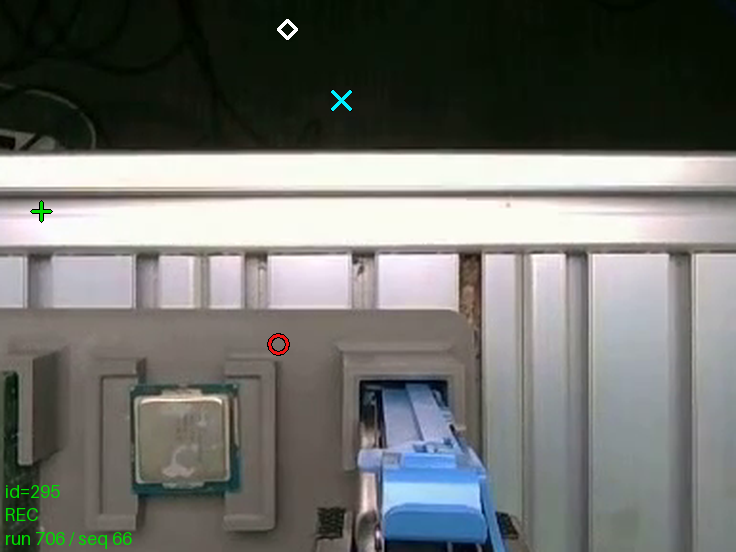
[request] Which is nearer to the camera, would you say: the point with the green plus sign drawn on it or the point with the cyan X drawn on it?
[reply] The point with the green plus sign drawn on it
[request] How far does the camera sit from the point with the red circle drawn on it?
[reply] 27.3 centimetres
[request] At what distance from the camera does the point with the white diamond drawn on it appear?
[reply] 110.0 centimetres
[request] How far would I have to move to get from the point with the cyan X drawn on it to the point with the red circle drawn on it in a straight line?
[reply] 87.9 centimetres
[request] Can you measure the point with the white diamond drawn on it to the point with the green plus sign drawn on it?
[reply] 88.8 centimetres
